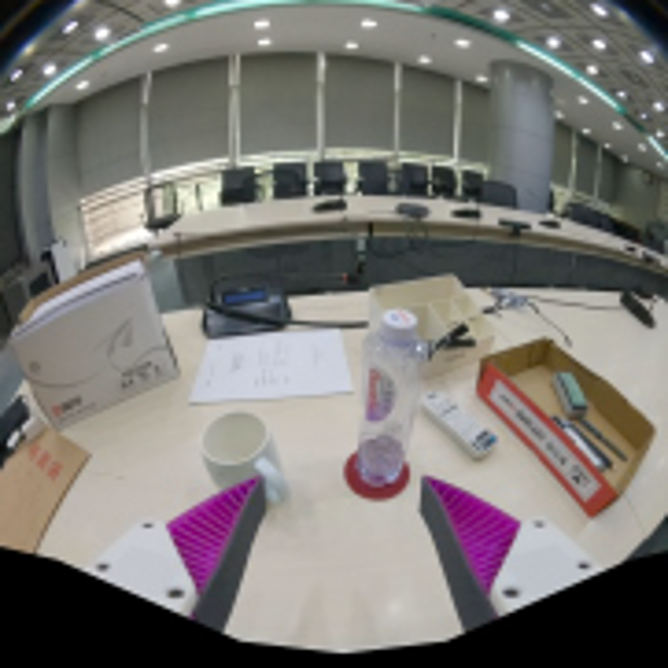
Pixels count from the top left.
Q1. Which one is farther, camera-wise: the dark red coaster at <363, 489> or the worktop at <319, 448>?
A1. The worktop.

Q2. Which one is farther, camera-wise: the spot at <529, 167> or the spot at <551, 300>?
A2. The spot at <529, 167>.

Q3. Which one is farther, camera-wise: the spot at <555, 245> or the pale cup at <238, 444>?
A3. The spot at <555, 245>.

